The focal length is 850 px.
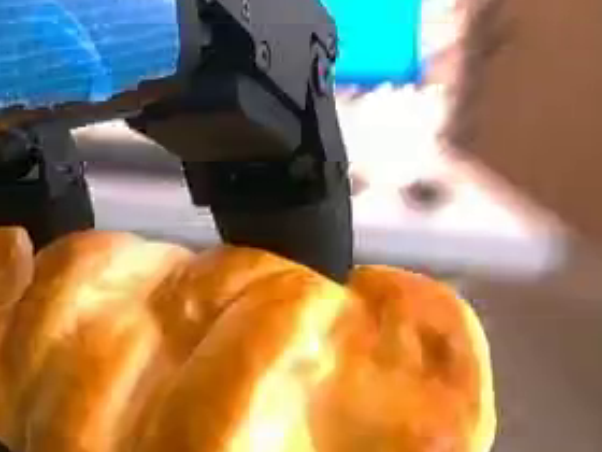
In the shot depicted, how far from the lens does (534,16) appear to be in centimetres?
354.0

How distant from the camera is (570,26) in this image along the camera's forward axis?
350.3 cm

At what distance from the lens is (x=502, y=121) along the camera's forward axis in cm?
367.8

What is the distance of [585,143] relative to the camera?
3583mm

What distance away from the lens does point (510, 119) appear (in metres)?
3.661

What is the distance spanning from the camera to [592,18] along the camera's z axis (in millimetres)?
3471

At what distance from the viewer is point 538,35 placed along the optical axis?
3.549 metres

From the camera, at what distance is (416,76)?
50.31 inches

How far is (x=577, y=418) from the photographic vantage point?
93.22 inches
